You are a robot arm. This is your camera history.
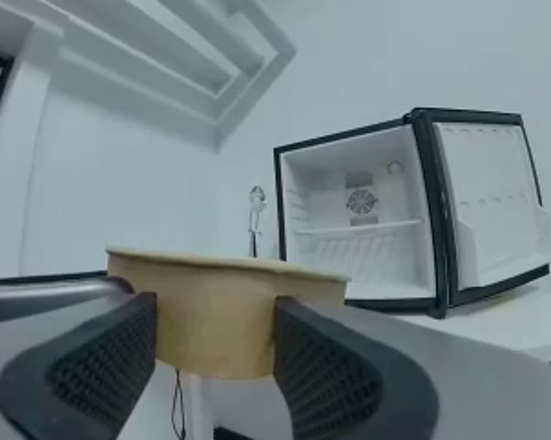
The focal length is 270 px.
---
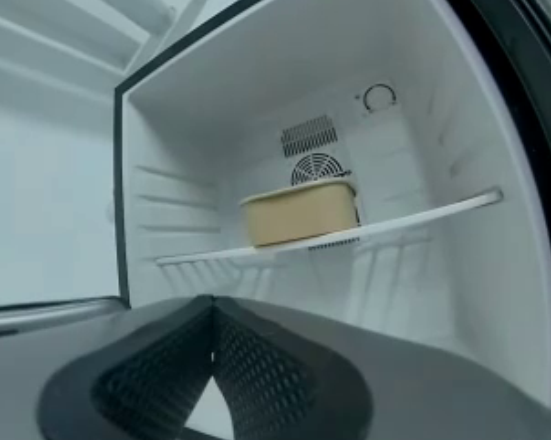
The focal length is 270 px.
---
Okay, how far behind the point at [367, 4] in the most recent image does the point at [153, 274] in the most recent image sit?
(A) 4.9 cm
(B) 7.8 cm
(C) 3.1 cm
(B)
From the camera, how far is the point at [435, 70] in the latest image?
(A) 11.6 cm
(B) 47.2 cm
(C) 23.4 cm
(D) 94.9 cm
(C)
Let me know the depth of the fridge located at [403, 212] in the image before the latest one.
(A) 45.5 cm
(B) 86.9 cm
(B)
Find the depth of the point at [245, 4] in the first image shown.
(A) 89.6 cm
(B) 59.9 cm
(A)
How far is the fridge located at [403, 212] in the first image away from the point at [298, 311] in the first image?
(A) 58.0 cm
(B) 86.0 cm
(B)
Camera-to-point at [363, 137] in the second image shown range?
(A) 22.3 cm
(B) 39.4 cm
(B)
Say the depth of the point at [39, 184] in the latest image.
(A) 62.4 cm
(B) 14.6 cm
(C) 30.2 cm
(A)
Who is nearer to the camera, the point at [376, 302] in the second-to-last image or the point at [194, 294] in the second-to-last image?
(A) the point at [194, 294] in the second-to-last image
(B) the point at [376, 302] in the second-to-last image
(A)
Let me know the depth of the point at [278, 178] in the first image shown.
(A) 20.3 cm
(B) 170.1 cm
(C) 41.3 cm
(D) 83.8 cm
(D)
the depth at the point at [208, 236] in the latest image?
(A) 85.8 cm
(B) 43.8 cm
(B)
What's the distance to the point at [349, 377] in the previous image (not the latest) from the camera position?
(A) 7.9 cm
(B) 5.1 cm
(A)
